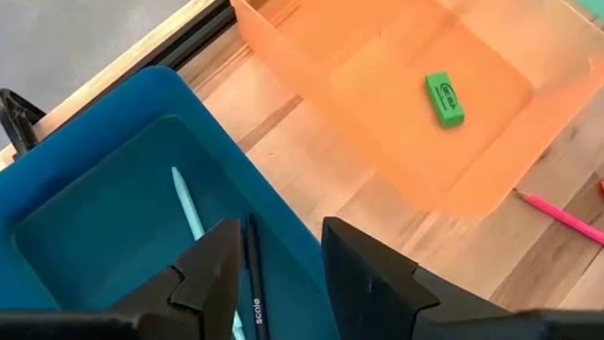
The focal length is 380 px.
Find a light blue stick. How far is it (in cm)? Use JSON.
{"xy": [184, 195], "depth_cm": 30.6}
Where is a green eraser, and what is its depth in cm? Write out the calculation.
Pixel: (441, 90)
Edge pixels: (433, 74), (455, 125)
Size in pixels = sqrt((455 - 433)**2 + (125 - 74)**2) = 56 px
Actual size ~ 5.0 cm
Depth = focal length * actual size / size in pixels = 380 * 5.0 / 56 = 33.9 cm
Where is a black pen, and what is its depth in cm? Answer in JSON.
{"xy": [254, 264], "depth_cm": 29.8}
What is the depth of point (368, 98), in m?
0.337
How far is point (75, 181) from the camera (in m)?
0.309
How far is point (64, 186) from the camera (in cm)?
30.7
